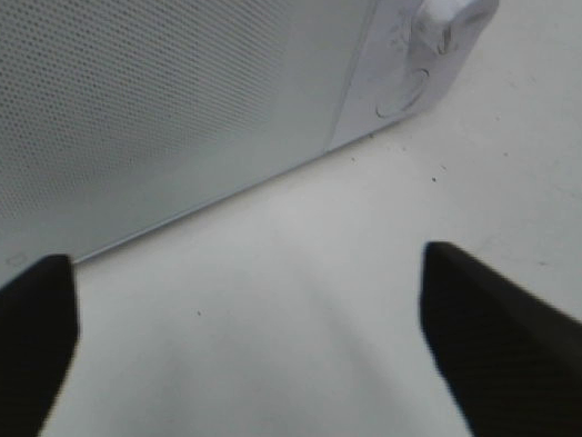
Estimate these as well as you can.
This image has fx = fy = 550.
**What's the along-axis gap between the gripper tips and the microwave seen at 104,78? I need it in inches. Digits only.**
3.4

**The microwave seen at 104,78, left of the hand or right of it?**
left

